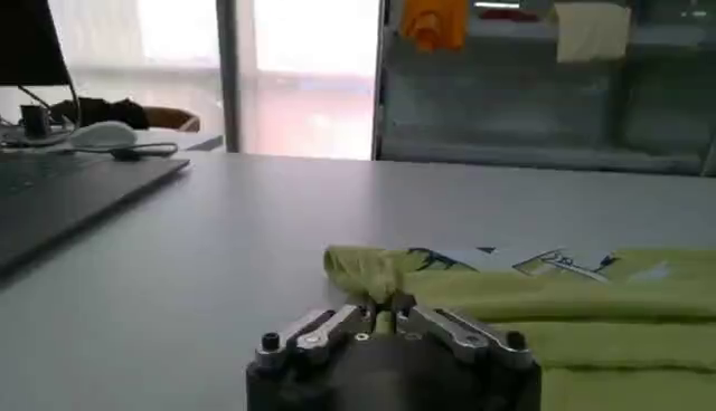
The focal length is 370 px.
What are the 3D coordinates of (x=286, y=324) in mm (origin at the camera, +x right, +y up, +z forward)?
(-41, -65, 209)

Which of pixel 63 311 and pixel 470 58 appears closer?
pixel 63 311

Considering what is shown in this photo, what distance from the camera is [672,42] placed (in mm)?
1068

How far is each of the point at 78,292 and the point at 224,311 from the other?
96 millimetres

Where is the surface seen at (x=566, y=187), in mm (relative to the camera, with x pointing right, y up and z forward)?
(299, 33, 530)

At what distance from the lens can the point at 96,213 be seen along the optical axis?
12.57 inches

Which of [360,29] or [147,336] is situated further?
[360,29]

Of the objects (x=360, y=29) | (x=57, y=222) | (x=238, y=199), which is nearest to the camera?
(x=57, y=222)

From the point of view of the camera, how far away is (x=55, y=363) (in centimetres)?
17.4

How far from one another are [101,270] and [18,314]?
0.052m

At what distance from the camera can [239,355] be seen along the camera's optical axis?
0.606 ft

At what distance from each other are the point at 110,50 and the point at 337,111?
3.642 feet

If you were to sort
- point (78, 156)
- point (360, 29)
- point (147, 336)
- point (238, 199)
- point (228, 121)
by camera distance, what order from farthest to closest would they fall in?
point (228, 121), point (360, 29), point (78, 156), point (238, 199), point (147, 336)

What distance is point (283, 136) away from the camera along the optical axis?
5.860 feet

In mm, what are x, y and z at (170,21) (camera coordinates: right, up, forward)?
(-859, 859, 1667)

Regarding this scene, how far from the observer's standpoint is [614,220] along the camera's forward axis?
0.400 meters

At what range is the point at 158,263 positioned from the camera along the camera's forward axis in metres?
0.269

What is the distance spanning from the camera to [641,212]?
16.89 inches

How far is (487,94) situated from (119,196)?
4.588 ft

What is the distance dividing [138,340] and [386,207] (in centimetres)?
27.5

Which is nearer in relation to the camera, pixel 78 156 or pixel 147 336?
pixel 147 336

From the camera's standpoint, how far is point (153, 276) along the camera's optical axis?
25.2 centimetres

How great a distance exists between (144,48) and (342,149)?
1.037m
